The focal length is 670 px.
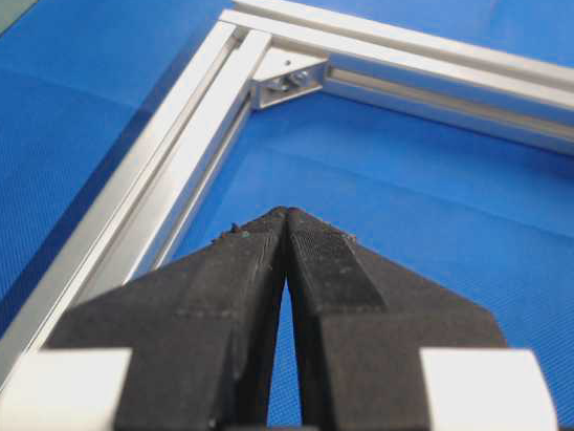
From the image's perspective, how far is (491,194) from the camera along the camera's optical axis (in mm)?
256

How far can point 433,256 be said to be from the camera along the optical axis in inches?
9.27

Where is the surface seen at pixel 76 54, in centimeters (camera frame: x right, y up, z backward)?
(-9.5, 7.3, -29.7)

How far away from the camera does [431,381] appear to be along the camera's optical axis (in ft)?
0.217

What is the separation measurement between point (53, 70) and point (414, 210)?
6.56 inches

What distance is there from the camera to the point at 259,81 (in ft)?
0.868

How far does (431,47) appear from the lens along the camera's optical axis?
0.888ft

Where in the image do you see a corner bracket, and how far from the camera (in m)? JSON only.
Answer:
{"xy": [289, 79], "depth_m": 0.273}

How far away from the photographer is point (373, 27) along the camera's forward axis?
27.8 centimetres

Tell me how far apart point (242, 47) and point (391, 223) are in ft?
0.314

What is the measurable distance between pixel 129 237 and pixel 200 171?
39mm

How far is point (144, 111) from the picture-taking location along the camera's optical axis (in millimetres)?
276

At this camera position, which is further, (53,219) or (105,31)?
(105,31)

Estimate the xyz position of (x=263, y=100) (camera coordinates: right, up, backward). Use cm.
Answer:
(-1.0, 4.7, -27.3)

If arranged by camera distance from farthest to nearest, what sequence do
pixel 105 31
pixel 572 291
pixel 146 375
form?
1. pixel 105 31
2. pixel 572 291
3. pixel 146 375

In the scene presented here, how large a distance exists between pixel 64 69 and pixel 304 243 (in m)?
0.211

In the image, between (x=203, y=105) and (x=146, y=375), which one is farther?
(x=203, y=105)

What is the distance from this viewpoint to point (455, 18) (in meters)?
0.331
